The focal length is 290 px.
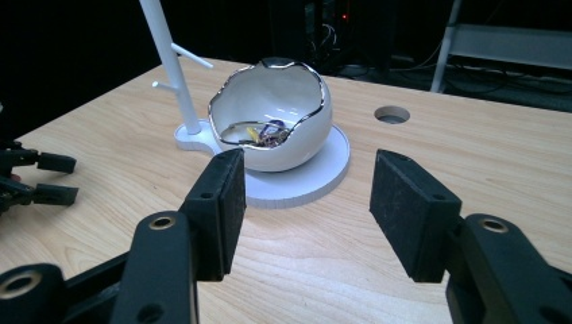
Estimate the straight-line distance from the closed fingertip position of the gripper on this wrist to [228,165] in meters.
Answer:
0.03

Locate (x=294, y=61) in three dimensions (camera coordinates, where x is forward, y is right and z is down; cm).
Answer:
(31.5, 1.0, -10.8)

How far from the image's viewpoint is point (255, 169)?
1.032ft

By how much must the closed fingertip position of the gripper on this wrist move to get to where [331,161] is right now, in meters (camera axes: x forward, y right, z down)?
(0.229, 0.044, -0.007)

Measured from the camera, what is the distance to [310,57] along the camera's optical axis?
1827 millimetres

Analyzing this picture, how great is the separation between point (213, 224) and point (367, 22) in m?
1.93

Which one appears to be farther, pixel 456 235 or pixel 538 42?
pixel 538 42

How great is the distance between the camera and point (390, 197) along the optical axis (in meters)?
0.09

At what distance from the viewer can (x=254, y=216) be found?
0.31 m

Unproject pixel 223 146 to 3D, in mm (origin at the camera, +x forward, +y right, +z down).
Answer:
(305, -65, -16)

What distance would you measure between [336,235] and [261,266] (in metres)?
0.08

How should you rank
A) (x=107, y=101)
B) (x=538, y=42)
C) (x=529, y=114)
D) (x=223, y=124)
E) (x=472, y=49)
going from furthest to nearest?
(x=472, y=49) > (x=538, y=42) > (x=107, y=101) > (x=529, y=114) > (x=223, y=124)

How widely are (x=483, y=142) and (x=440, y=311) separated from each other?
23.2 cm

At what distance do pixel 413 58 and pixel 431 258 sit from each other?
2263mm

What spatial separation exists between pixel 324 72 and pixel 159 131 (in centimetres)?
159.0

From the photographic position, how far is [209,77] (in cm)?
60.4

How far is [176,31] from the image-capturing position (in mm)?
1373

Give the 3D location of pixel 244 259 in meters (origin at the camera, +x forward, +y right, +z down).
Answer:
(0.274, -0.038, 0.092)

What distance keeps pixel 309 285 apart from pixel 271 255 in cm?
4.5

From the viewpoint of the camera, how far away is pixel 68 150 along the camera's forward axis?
457 millimetres

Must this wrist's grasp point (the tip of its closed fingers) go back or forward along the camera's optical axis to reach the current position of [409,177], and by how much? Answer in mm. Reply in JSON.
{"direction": "back", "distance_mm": 30}

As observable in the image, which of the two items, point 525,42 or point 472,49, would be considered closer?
point 525,42

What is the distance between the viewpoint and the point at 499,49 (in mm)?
1376

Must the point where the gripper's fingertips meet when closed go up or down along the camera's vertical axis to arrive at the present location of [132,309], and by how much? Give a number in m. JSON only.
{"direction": "down", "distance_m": 0.017}

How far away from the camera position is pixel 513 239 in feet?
0.20

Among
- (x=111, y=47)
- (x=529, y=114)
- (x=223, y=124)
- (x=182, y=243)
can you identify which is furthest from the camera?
(x=111, y=47)
